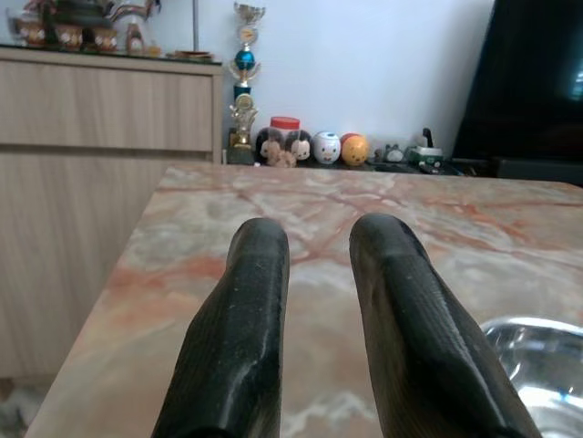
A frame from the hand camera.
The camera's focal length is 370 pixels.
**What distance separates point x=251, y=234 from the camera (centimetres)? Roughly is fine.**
9 centimetres

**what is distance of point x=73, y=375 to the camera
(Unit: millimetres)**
240 millimetres

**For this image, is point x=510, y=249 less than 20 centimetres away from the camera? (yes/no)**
No

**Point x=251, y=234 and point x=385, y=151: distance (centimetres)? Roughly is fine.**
144 centimetres

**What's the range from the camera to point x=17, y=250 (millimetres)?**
843 millimetres

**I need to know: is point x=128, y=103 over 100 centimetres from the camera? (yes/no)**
No

